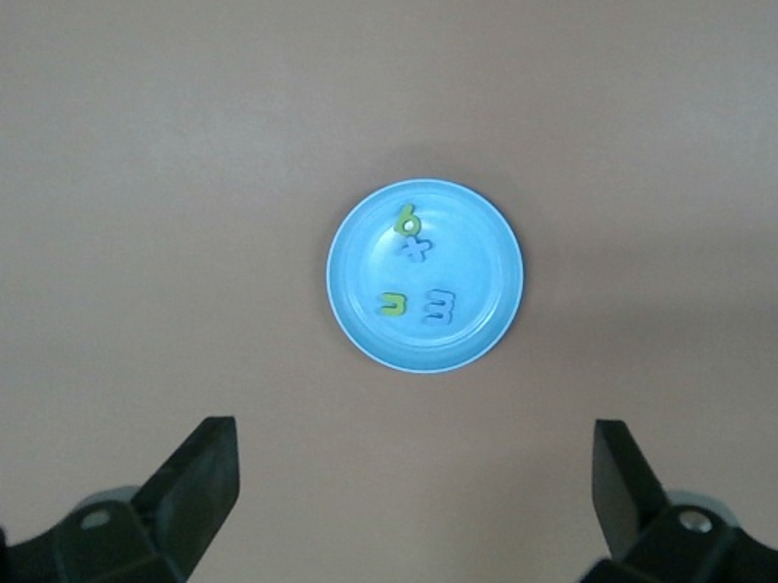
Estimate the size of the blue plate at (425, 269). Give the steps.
Real size ≈ 19.9 cm
Edges: (327, 275), (522, 275)
Apparent size = 522 − 327 = 195 px
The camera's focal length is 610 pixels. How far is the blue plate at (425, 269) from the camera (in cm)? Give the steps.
Depth = focal length × real size / apparent size = 610 × 19.9 / 195 = 62.3 cm
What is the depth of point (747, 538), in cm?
10.7
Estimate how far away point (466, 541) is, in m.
0.660
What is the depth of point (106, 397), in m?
0.641
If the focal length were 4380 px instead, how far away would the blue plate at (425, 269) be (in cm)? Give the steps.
Depth = focal length × real size / apparent size = 4380 × 19.9 / 195 = 447.0 cm
